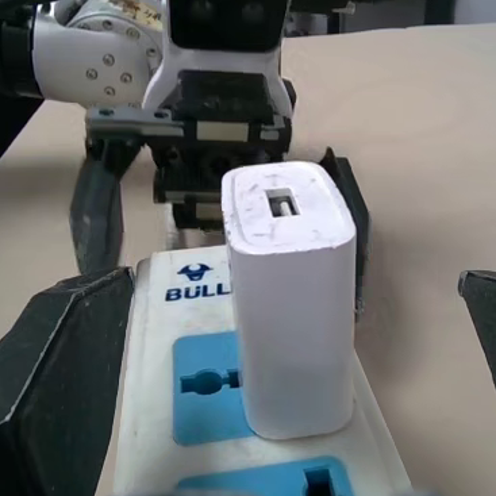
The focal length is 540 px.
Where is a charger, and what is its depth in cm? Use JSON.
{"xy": [291, 300], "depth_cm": 9.0}
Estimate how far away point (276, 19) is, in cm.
18.8
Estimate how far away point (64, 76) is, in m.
0.28
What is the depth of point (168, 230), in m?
0.26
